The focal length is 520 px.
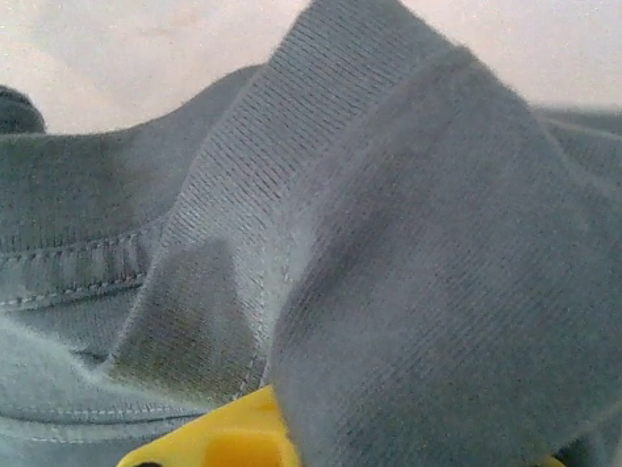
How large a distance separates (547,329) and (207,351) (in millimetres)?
75

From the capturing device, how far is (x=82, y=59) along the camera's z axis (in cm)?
34.5

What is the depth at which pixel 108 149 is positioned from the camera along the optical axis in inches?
5.39

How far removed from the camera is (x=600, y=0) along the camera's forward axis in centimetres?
17.3

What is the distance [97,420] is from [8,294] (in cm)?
4.6

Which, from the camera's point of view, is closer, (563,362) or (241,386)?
(563,362)

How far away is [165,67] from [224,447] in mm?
262

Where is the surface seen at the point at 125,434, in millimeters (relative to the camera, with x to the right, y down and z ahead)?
(-51, 56, 146)

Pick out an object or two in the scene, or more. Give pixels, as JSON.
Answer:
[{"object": "t-shirt", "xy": [442, 278]}]

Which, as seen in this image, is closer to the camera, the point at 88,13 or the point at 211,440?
the point at 211,440

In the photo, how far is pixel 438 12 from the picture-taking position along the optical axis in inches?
8.17

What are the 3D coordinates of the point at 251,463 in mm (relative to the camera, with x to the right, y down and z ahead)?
(-8, 32, 74)

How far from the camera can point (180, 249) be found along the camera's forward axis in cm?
10.7

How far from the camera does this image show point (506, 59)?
18.3 centimetres

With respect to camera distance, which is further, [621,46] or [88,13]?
[88,13]

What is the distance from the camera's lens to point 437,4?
0.21 m

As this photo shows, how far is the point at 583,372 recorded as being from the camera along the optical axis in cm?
6.1
